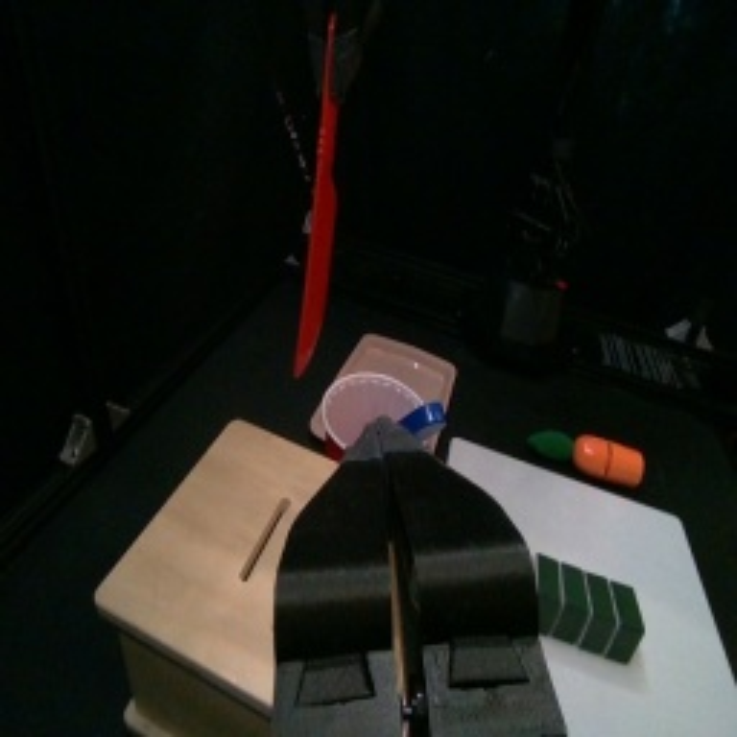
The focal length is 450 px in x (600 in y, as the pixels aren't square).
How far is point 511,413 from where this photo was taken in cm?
61.3

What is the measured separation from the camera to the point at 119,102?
455 mm

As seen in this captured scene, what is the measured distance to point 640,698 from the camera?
354mm

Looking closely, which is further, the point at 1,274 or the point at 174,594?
the point at 1,274

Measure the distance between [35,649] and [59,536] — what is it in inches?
3.50

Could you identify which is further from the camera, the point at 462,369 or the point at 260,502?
the point at 462,369

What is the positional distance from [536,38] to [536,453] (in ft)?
1.715

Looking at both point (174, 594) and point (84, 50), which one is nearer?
point (174, 594)

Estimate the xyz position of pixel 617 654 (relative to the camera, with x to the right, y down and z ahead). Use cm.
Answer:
(20.5, 17.8, 36.6)

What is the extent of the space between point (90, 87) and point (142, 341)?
0.220m

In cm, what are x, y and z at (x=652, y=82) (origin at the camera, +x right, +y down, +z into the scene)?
(45.9, -35.3, 71.7)

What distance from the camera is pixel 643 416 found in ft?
2.120

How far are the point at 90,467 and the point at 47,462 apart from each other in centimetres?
4.0

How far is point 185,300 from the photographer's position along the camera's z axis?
612 millimetres

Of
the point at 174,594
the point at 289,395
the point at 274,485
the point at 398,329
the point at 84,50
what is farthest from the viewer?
the point at 398,329

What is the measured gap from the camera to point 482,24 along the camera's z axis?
0.742 m

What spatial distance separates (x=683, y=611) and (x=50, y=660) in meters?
0.544

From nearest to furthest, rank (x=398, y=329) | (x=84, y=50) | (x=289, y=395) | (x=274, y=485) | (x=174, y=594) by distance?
(x=174, y=594) → (x=274, y=485) → (x=84, y=50) → (x=289, y=395) → (x=398, y=329)

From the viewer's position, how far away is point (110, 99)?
44.5 cm

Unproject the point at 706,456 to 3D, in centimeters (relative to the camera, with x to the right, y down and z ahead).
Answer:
(45.6, 8.8, 59.5)

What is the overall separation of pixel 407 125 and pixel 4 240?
0.653 meters

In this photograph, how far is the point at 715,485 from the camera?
0.557m

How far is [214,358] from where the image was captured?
618 millimetres
